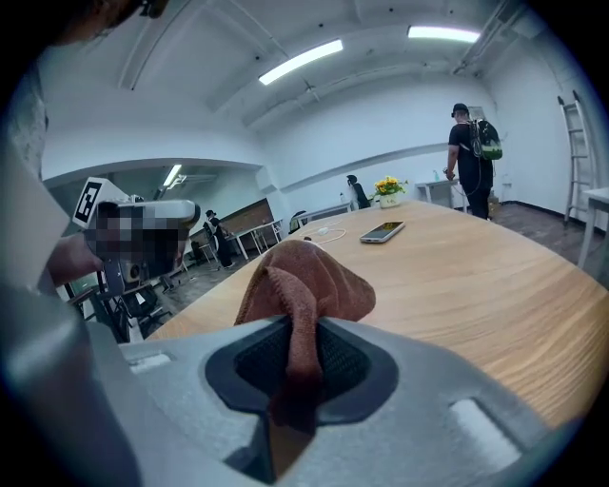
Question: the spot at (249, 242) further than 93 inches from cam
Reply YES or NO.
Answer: YES.

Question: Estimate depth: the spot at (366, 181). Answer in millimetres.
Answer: 2730 millimetres from the camera.

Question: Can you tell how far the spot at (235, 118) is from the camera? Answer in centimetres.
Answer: Roughly 229.0 centimetres from the viewpoint.

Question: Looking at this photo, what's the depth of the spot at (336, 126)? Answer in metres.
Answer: 2.393 metres from the camera.

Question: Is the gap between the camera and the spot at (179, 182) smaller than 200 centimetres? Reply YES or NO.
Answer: NO.

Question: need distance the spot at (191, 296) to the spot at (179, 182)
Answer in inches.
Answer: Somewhere around 117.5 inches.

